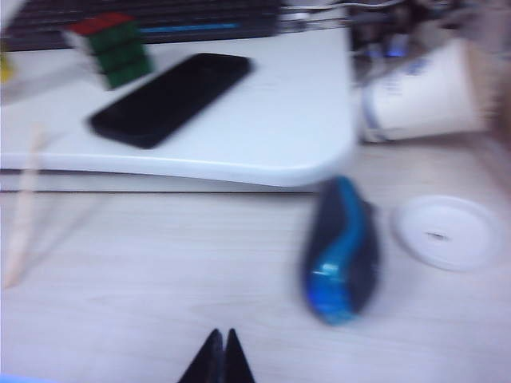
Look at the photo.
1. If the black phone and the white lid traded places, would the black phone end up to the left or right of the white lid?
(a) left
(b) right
b
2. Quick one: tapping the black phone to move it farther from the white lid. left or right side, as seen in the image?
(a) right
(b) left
a
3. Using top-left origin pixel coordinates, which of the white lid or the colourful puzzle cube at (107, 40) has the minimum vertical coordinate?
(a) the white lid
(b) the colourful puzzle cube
b
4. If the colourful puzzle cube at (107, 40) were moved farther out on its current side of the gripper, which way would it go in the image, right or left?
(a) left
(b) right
a
